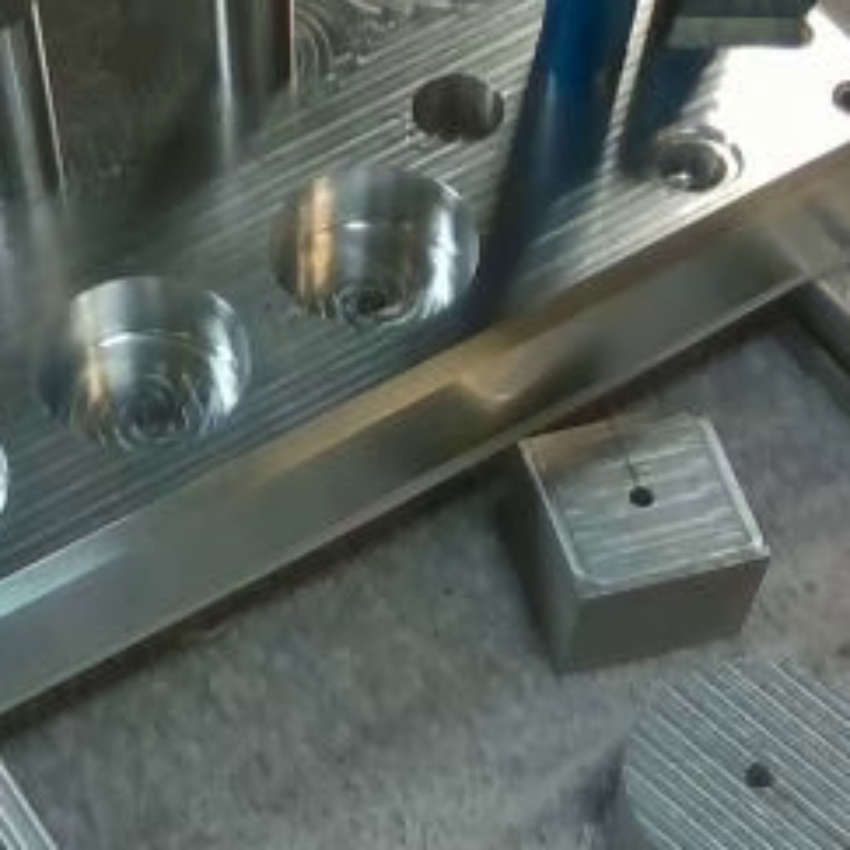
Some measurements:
> Would the grey round disc seen at (x=743, y=799) have to move leftward in the image to sit directly above or below the metal fixture seen at (x=173, y=397)? Format: JSON
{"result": "yes"}
> With image x growing to the right, if the target is the blue cylinder seen at (x=589, y=85) and the gripper is at the grey round disc seen at (x=743, y=799), is the error (target x minus gripper x) positive or negative? Format: JSON
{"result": "negative"}
> From the viewpoint of someone standing in front of the camera but facing away from the lens, on which side, left or right, does the metal fixture seen at (x=173, y=397) sit relative to the blue cylinder seen at (x=589, y=85)? Format: JSON
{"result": "left"}
